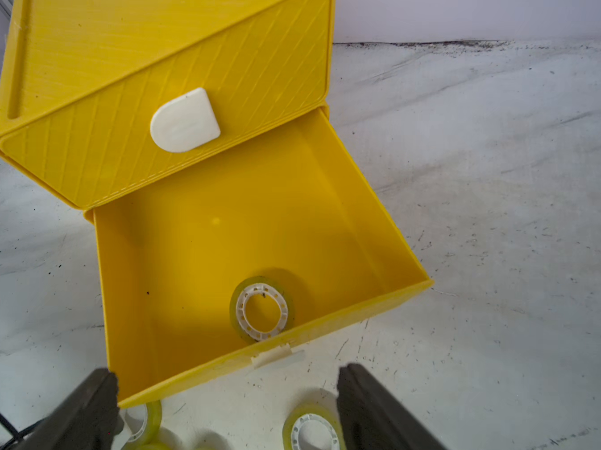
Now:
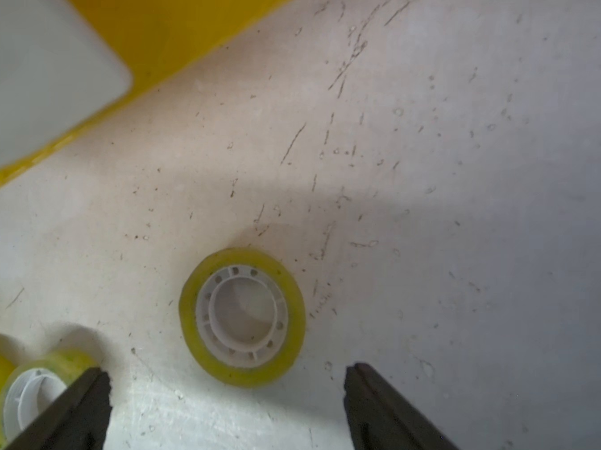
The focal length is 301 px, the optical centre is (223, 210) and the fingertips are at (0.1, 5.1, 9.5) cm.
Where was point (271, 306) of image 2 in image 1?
[329, 441]
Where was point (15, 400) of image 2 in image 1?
out of view
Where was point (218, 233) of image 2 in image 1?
[299, 390]
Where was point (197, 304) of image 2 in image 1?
[291, 432]
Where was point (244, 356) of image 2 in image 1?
out of view
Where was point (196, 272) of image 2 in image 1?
[291, 415]
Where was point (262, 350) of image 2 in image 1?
out of view
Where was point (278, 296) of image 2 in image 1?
[334, 436]
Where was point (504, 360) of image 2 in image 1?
out of view
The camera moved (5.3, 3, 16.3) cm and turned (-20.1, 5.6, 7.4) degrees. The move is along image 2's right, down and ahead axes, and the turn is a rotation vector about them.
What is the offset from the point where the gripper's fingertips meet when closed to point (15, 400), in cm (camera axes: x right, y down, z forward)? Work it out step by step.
In image 1: out of view, so can't triangulate
Depth by eye ≈ 13.4 cm
Right of the camera ≈ -9.3 cm
Down from the camera ≈ 7.9 cm
From the fingertips = (right, down, depth) - fingertips = (-9.3, 7.9, 13.4) - (0.1, 5.1, 9.5) = (-9.4, 2.8, 3.9) cm
If I closed now, would that point be between the fingertips? no
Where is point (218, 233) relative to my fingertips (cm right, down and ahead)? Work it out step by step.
In image 1: (299, 390)
Lens distortion: small
Without the rotation = (299, 390) rotated by (20.1, -5.6, -7.4) degrees = (274, 258)
Parallax in x = 274 - 218 = 56 px
Pixels from centre = 274 - 223 = 51 px
Depth = (focal length × move right - pixels from centre × move ahead) / parallax = (301 × 5.3 - 51 × 16.3) / 56 = (1595.3 - 831.3) / 56 = 764 / 56 = 13.6 cm
Right of the camera = (x - centre x) × depth / focal length = (218 - 223) × 13.6 / 301 = -0.2 cm
Down from the camera = (y - centre y) × depth / focal length = (233 - 210) × 13.6 / 301 = 1.0 cm
From the fingertips = (right, down, depth) - fingertips = (-0.2, 1.0, 13.6) - (0.1, 5.1, 9.5) = (-0.3, -4.1, 4.1) cm
If I closed now, would that point be between the fingertips? no
